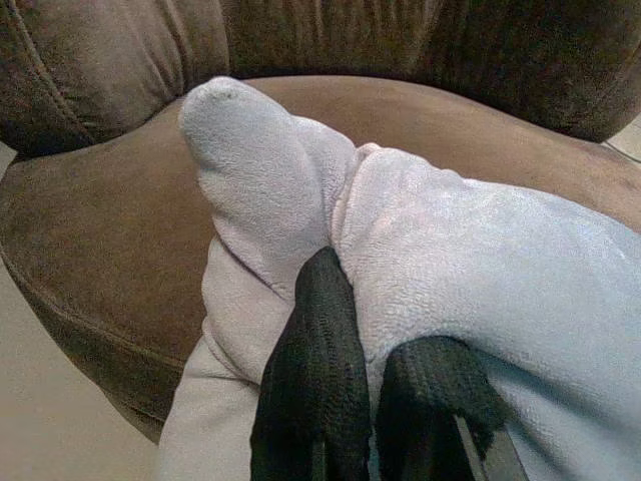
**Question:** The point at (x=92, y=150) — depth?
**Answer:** Approximately 41.7 centimeters.

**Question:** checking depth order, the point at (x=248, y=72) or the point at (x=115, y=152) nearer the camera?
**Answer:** Pretty sure it's the point at (x=115, y=152).

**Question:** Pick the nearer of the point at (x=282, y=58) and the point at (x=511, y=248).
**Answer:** The point at (x=511, y=248).

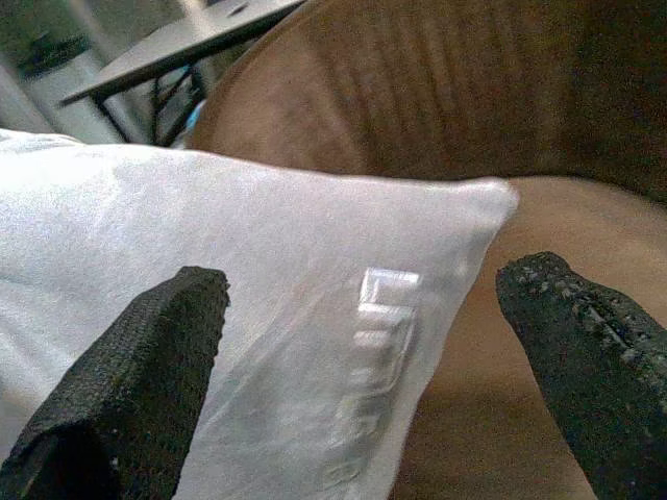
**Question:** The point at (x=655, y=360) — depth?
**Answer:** Approximately 6.1 centimeters.

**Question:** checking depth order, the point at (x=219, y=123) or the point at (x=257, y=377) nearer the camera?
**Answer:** Pretty sure it's the point at (x=257, y=377).

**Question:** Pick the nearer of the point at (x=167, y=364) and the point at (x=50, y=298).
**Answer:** The point at (x=167, y=364).

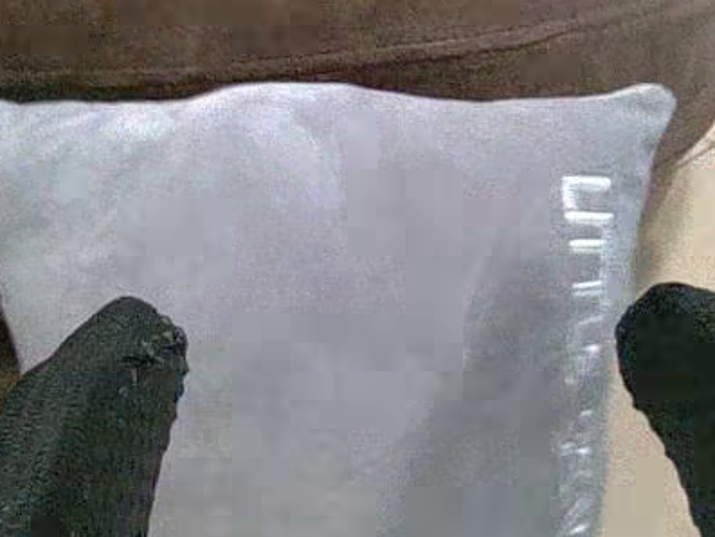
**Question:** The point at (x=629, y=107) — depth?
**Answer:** Approximately 28.7 centimeters.

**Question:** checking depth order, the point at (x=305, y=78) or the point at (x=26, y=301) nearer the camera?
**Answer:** Pretty sure it's the point at (x=26, y=301).

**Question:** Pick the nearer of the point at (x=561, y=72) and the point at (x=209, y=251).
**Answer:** The point at (x=209, y=251).

